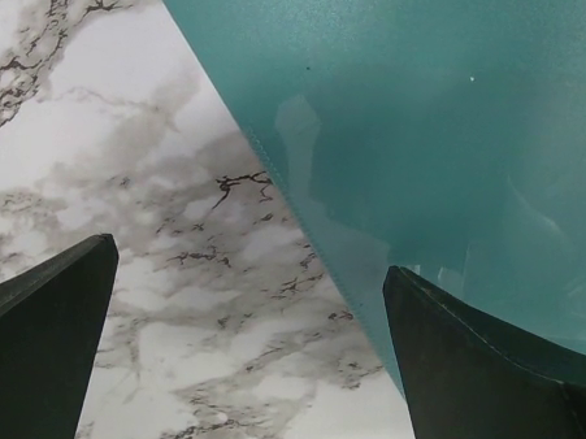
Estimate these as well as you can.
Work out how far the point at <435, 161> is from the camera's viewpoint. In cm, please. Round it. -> About 15 cm from the camera.
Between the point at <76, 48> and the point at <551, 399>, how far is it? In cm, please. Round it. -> The distance is about 15 cm.
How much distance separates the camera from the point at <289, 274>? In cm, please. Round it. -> Approximately 17 cm.
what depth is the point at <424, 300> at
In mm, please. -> Maybe 116 mm.
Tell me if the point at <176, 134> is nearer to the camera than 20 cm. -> yes
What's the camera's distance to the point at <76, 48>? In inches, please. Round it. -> Close to 6 in.
